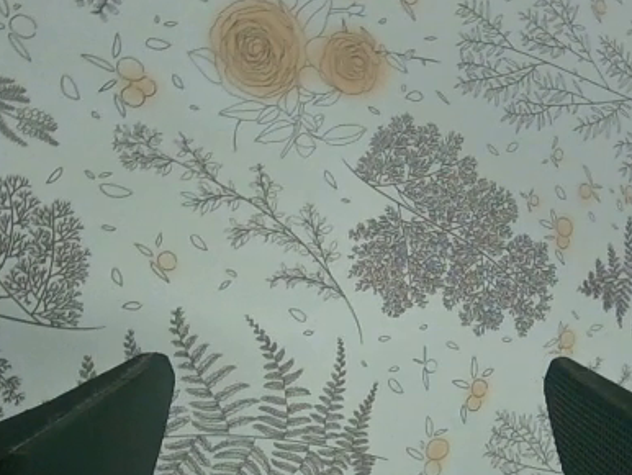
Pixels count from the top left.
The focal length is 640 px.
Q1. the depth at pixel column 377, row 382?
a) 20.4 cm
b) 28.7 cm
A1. b

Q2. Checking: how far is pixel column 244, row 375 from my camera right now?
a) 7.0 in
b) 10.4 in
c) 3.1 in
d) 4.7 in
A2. b

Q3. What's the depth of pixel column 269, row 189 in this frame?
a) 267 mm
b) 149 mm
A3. a

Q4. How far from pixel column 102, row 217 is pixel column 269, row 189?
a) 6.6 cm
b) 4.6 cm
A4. a

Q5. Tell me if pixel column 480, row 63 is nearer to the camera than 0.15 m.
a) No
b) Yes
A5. a

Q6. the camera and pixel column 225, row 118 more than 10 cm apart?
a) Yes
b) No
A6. a

